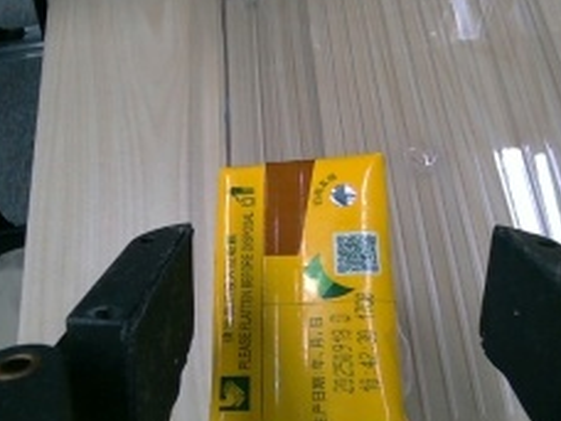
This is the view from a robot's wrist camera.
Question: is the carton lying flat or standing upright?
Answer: lying flat

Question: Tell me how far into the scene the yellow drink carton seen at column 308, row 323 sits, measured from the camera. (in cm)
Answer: About 11.1 centimeters

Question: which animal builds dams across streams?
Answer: beavers build dams across streams using sticks and mud.

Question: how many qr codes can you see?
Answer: just one

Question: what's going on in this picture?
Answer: a yellow carton with printed text and a qr code sits on a pale wood-look table between two black gripper fingers.

